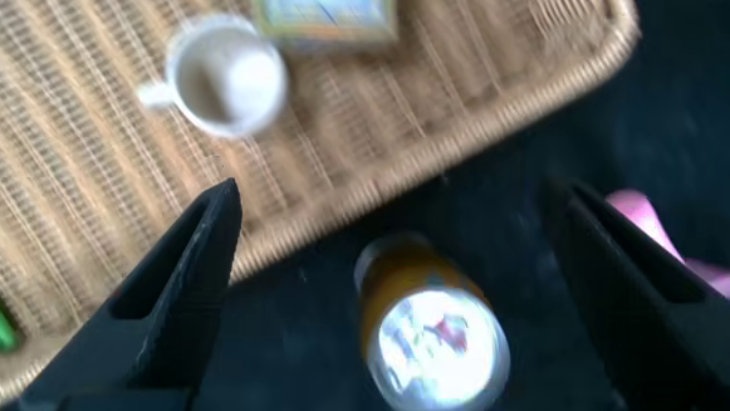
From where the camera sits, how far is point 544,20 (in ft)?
0.739

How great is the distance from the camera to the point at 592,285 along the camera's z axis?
96mm

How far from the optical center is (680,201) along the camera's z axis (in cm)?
26.0

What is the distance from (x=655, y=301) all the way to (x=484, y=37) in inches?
7.74

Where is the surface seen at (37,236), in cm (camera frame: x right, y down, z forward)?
(-19.9, 1.9, 24.0)

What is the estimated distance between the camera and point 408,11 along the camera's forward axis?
0.751 ft

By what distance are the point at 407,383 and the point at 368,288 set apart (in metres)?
0.048

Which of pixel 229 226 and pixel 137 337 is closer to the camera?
pixel 137 337

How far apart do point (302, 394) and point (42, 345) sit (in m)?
0.162

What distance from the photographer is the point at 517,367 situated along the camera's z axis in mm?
272

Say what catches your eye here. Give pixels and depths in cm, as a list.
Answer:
- white cup (224, 78): 21.2 cm

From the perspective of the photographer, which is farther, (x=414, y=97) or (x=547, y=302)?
(x=547, y=302)

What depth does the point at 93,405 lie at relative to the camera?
58 mm

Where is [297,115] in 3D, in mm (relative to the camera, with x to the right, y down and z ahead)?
(-40, -53, 236)

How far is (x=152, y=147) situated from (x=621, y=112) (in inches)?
11.15

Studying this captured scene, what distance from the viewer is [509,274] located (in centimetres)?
26.3

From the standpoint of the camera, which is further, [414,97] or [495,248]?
[495,248]

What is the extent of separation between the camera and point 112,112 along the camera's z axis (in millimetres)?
231
